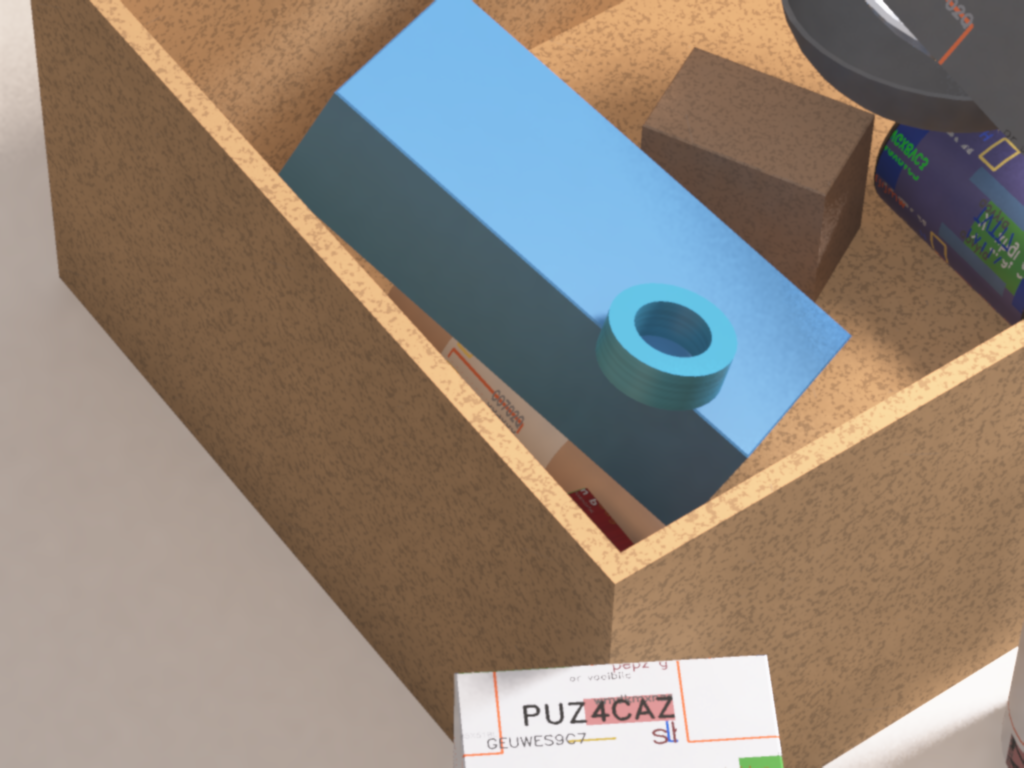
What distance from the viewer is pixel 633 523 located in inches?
66.07

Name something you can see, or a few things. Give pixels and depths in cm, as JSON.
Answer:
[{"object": "box", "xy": [766, 162], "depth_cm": 176.5}]

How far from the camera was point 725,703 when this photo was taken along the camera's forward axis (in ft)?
4.82

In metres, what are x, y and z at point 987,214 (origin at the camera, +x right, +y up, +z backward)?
(0.206, 0.073, -1.768)

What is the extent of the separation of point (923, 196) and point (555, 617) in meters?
0.36

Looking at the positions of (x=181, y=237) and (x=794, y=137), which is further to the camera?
(x=794, y=137)

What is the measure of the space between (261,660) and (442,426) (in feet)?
0.71

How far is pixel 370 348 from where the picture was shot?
1.54m

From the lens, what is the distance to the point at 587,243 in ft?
5.40

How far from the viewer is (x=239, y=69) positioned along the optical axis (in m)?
1.78

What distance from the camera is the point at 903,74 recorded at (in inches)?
70.60

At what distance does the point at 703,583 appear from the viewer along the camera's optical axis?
4.893 ft

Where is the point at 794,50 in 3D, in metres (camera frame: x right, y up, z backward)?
(0.132, 0.156, -1.912)

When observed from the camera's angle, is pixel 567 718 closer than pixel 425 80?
Yes

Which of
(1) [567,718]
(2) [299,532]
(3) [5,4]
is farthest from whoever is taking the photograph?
(3) [5,4]

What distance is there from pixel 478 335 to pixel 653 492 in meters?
0.10

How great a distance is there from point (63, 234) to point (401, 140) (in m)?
0.22

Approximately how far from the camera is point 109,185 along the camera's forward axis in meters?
1.71
